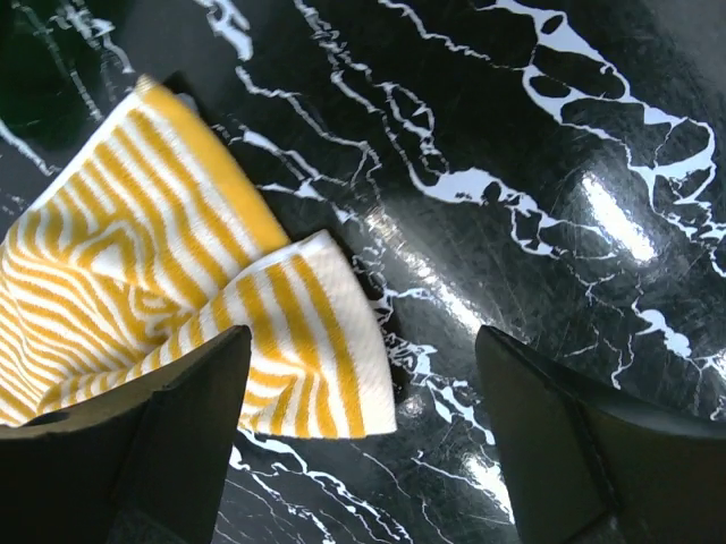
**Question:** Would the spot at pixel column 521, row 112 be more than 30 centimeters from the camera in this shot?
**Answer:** Nope.

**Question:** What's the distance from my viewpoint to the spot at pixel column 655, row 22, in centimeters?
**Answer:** Around 14.1 centimeters.

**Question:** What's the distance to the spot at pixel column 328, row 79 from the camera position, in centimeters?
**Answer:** Maybe 18.0 centimeters.

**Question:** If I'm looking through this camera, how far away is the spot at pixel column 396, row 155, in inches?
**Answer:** Close to 7.3 inches.

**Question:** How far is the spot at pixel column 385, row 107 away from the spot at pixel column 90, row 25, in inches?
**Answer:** They're about 5.6 inches apart.

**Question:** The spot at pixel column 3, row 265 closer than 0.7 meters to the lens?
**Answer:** Yep.

